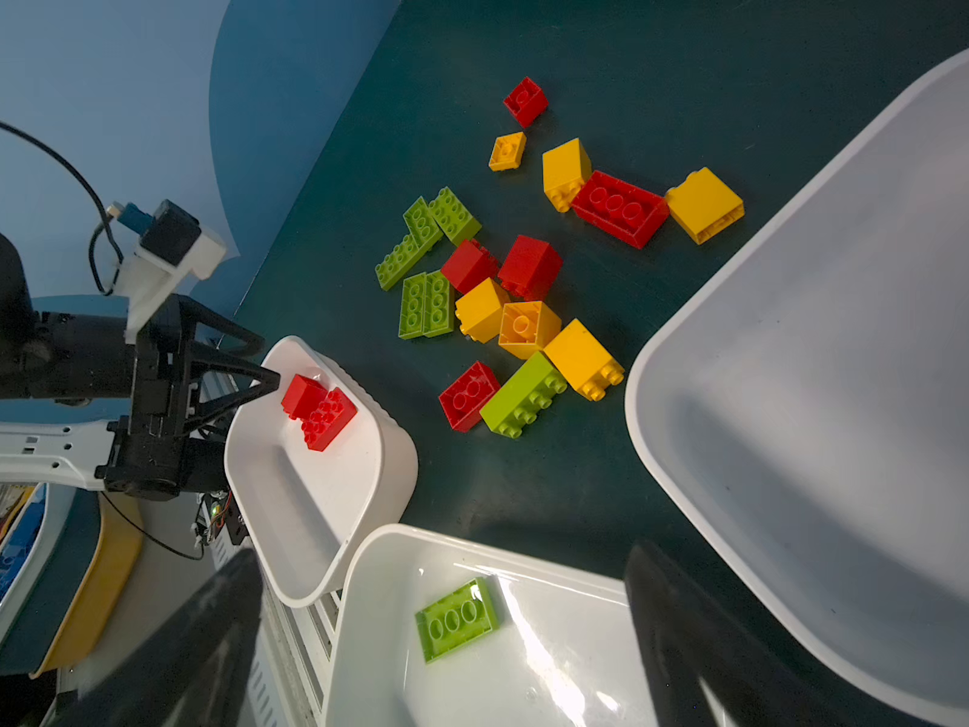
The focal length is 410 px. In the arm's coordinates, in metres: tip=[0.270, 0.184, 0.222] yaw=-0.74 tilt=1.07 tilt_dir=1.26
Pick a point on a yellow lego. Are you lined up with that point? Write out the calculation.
Yellow lego: at (704, 205)
Spot straight below the gripper: (638, 554)
Error right in the picture: about 0.087 m
Error up in the picture: about 0.196 m
Picture right, in the arm's axes = (cos(yaw), sin(yaw)) = (cos(-0.74), sin(-0.74)) = (0.738, -0.674)
Picture up, in the arm's axes = (-sin(yaw), cos(yaw)) = (0.674, 0.738)
Move = error right * picture right + error up * picture up = 0.087 * (0.738, -0.674) + 0.196 * (0.674, 0.738) = (0.196, 0.086) m
New position = tip + move = (0.270, 0.184) + (0.196, 0.086) = (0.466, 0.270) m
Distance to move = sqrt(0.196^2 + 0.086^2) = 0.214 m
Lined up (within 0.02 m)? 0.214 >= 0.02, so no
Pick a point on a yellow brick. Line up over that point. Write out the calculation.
Yellow brick: at (482, 304)
Spot straight below the gripper: (638, 554)
Error right in the picture: about -0.079 m
Error up in the picture: about 0.177 m
Picture right, in the arm's axes = (cos(yaw), sin(yaw)) = (cos(-0.74), sin(-0.74)) = (0.738, -0.674)
Picture up, in the arm's axes = (-sin(yaw), cos(yaw)) = (0.674, 0.738)
Move = error right * picture right + error up * picture up = -0.079 * (0.738, -0.674) + 0.177 * (0.674, 0.738) = (0.061, 0.184) m
New position = tip + move = (0.270, 0.184) + (0.061, 0.184) = (0.331, 0.368) m
Distance to move = sqrt(0.061^2 + 0.184^2) = 0.194 m
Already lined up (within 0.02 m)? 0.194 >= 0.02, so no
